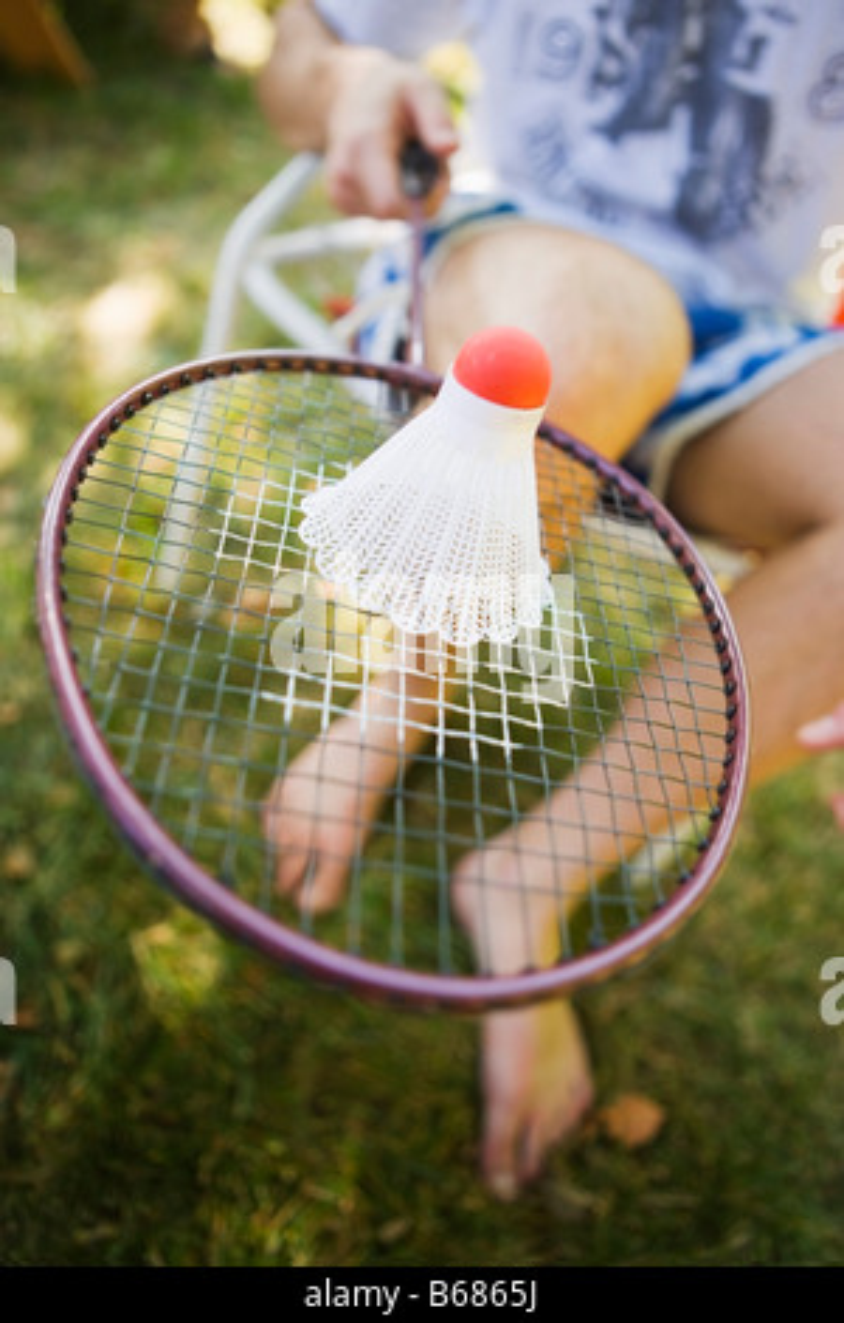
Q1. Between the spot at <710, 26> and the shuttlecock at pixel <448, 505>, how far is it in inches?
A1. 8.7 inches

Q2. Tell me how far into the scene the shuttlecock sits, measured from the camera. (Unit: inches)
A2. 15.5 inches

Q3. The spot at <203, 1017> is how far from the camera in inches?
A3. 20.6 inches

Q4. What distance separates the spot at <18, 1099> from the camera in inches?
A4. 19.4 inches

